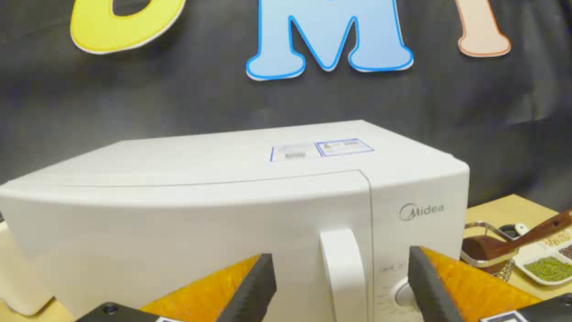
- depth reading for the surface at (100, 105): 0.520 m
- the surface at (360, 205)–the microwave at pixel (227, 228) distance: 0.085 m
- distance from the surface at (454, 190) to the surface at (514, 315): 0.131 m
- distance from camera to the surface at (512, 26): 0.547 m
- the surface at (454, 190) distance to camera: 0.178 m
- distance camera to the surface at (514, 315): 0.061 m
